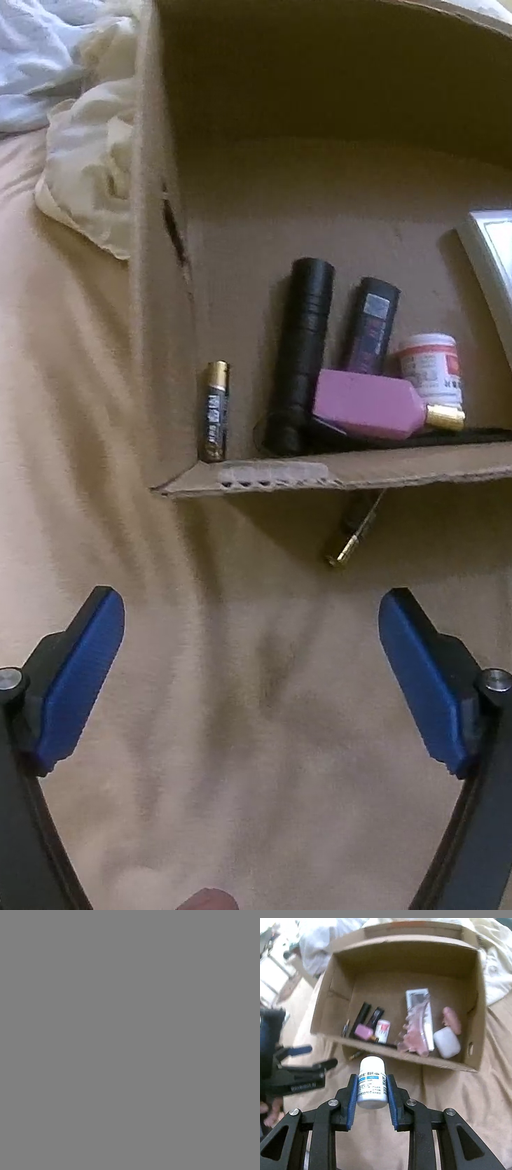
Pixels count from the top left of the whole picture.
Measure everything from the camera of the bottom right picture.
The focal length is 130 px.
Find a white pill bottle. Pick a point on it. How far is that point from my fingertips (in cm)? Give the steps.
Where the fingertips would meet: at (373, 1081), depth ≈ 12.9 cm
White pill bottle: at (372, 1081), depth ≈ 10.6 cm
Ahead = object depth − fingertip depth = 10.6 − 12.9 = -2.3 cm
Right of the fingertips ≈ -0.1 cm
Down from the fingertips ≈ -0.7 cm
Total distance = √(ahead² + right² + down²) = √((-2.3)² + (-0.1)² + (-0.7)²) = 2.4 cm
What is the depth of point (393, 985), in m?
0.27
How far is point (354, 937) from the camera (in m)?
0.26
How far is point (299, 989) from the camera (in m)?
1.62
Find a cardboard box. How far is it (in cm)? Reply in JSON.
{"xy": [479, 1030], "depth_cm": 13.2}
